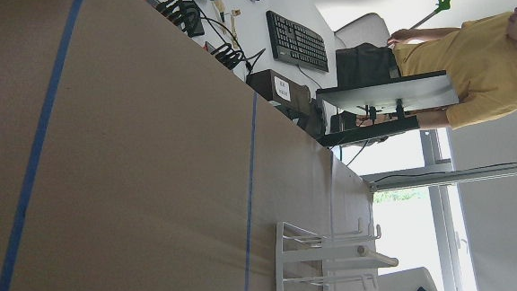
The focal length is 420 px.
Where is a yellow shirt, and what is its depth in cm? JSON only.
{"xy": [495, 84], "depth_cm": 153.1}
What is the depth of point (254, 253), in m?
0.720
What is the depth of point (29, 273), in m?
0.377
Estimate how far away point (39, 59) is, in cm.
42.8
